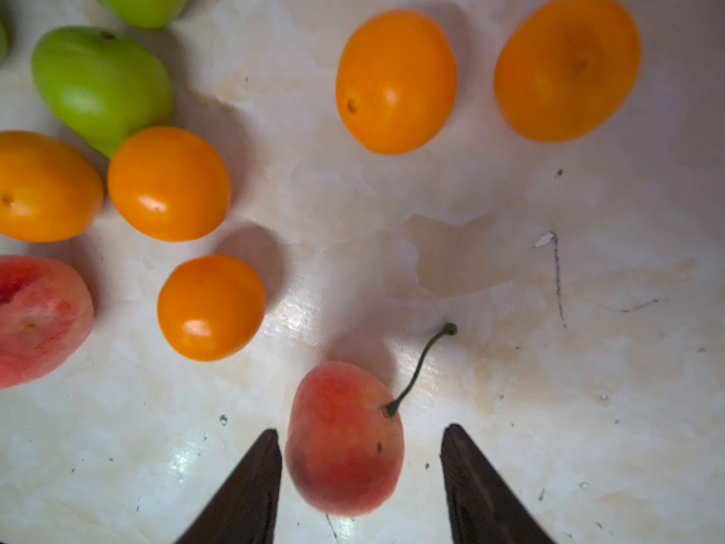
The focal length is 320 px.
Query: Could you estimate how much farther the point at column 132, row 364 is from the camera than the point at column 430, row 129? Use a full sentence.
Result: With the point at column 430, row 129 set to zero depth, the point at column 132, row 364 sits at 5.2cm.
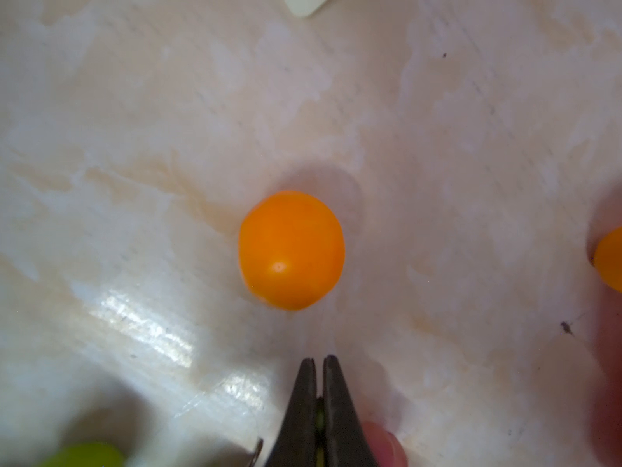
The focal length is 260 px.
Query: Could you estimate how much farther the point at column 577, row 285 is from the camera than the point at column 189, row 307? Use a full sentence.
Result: With the point at column 189, row 307 set to zero depth, the point at column 577, row 285 sits at 3.4cm.
